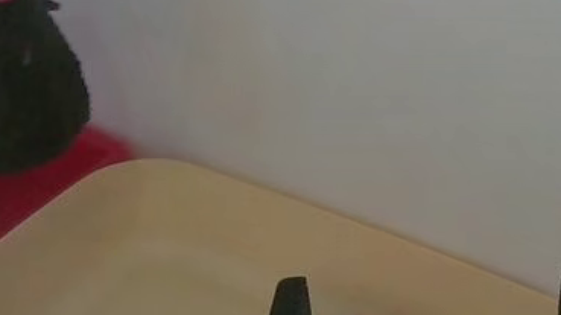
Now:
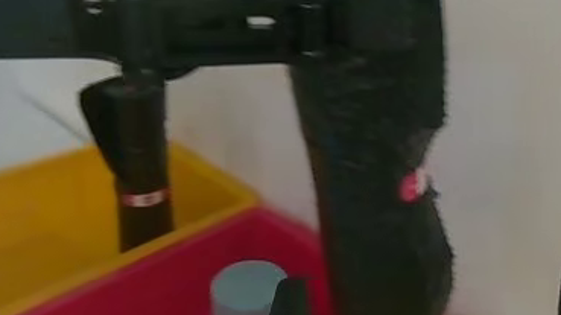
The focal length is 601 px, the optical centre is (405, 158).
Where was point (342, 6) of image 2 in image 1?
out of view
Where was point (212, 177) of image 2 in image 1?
out of view
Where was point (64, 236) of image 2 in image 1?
out of view
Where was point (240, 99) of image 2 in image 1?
out of view
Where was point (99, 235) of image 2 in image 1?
out of view
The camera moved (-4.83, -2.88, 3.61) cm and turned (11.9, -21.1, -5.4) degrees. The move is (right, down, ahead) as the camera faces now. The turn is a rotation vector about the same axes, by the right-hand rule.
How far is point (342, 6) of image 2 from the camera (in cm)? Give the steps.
Same point in image 1: out of view, so can't triangulate
Estimated depth: about 16.4 cm
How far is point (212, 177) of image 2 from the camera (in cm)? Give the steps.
Same point in image 1: out of view, so can't triangulate
Estimated depth: about 53.0 cm
